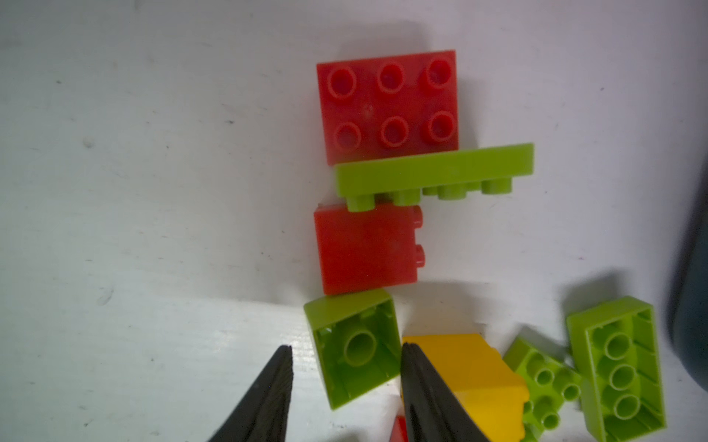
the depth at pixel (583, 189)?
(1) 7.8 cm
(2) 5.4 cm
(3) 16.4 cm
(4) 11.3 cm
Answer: (4) 11.3 cm
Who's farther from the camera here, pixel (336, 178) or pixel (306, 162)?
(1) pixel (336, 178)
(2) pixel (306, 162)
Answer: (2) pixel (306, 162)
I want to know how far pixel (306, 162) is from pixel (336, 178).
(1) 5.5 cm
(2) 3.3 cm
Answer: (2) 3.3 cm
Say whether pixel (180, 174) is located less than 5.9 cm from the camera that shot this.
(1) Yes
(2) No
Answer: (2) No
